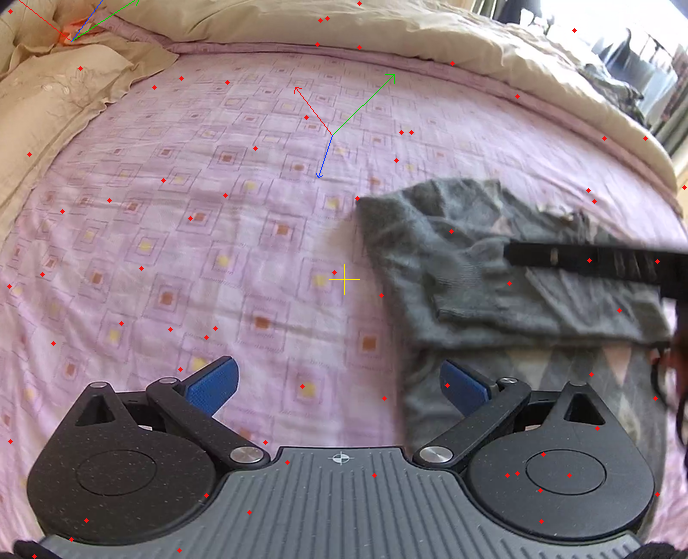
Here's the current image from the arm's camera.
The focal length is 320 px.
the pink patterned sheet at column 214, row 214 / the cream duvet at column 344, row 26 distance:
46.4 cm
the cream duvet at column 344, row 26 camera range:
44.7 cm
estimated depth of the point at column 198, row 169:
30.6 cm
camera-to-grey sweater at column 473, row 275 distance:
26.2 cm
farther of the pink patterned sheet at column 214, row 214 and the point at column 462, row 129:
the point at column 462, row 129
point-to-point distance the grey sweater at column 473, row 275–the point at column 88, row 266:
35.5 cm
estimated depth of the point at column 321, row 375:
22.4 cm
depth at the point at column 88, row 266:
23.5 cm
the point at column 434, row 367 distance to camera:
23.0 cm
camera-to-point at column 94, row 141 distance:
32.3 cm
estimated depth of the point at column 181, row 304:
23.4 cm
